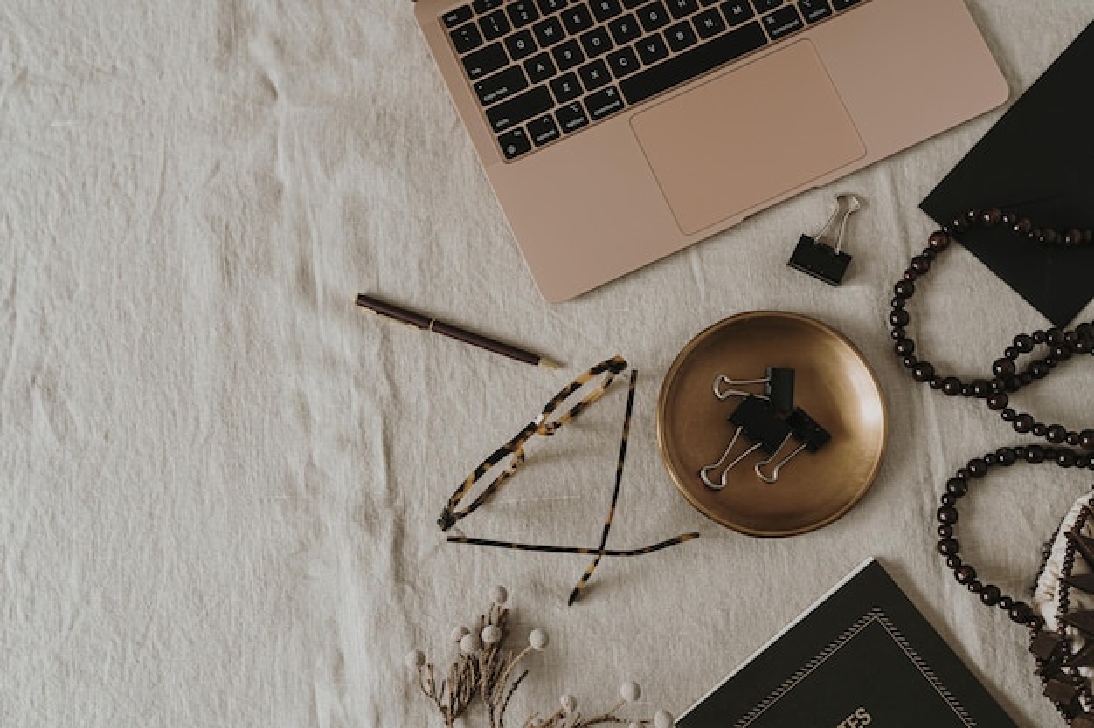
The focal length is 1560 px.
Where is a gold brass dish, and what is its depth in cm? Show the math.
Position in the image: (815, 391)
Edge pixels: (670, 369), (874, 475)
Apparent size = sqrt((874 - 670)**2 + (475 - 369)**2) = 230 px
True size ~ 13.9 cm
Distance from the camera = focal length * true size / apparent size = 1560 * 13.9 / 230 = 94.3 cm
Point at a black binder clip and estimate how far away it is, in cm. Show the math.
Position in the image: (754, 430)
Edge pixels: (706, 486), (773, 411)
Apparent size = sqrt((773 - 706)**2 + (486 - 411)**2) = 101 px
True size ~ 5.9 cm
Distance from the camera = focal length * true size / apparent size = 1560 * 5.9 / 101 = 91.1 cm
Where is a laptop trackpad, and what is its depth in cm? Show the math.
Position in the image: (747, 137)
Edge pixels: (656, 175), (839, 98)
Apparent size = sqrt((839 - 656)**2 + (175 - 98)**2) = 199 px
True size ~ 12.1 cm
Distance from the camera = focal length * true size / apparent size = 1560 * 12.1 / 199 = 94.9 cm
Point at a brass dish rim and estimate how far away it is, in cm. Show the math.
Position in the image: (703, 341)
Edge pixels: (664, 376), (879, 470)
Apparent size = sqrt((879 - 664)**2 + (470 - 376)**2) = 235 px
True size ~ 14.1 cm
Distance from the camera = focal length * true size / apparent size = 1560 * 14.1 / 235 = 93.6 cm
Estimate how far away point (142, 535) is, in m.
0.946
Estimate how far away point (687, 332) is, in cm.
96.0
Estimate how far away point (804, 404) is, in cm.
94.5
